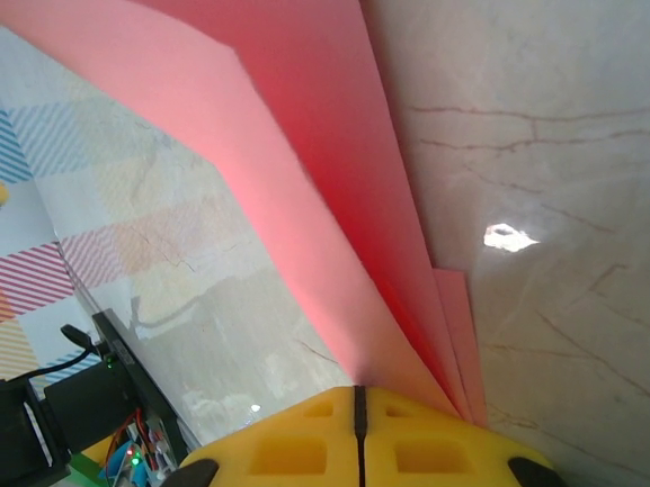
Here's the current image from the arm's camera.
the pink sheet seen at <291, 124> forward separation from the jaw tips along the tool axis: 0.9 cm
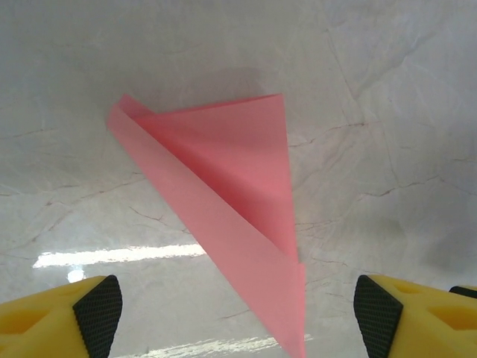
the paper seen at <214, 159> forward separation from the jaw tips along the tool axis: 7.2 cm
